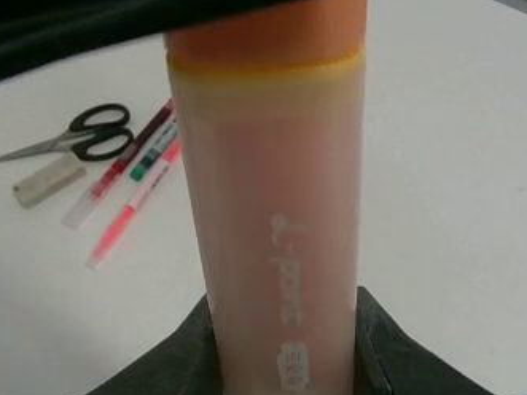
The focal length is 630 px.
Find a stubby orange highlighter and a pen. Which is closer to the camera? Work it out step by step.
Stubby orange highlighter: at (266, 83), depth ≈ 6.8 cm
Pen: at (160, 168), depth ≈ 49.2 cm
Comparison: 6.8 < 49.2
Closer: stubby orange highlighter
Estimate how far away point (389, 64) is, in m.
0.55
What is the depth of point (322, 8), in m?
0.06
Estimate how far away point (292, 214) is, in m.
0.08
